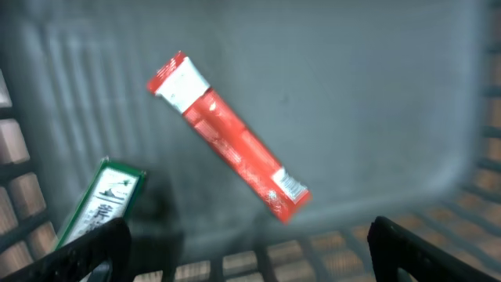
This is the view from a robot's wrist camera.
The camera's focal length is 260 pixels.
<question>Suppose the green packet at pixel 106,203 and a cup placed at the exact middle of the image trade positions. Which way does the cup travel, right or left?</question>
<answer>left</answer>
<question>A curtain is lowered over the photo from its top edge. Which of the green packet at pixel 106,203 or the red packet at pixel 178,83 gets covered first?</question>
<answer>the red packet</answer>
